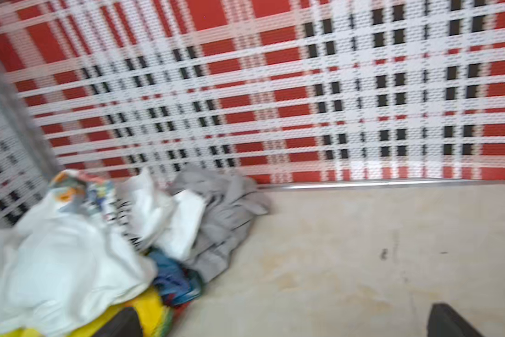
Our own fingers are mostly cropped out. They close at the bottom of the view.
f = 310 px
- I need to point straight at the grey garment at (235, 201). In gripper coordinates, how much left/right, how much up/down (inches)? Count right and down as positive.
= -3.3, 8.7
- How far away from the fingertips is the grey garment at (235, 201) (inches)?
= 17.3
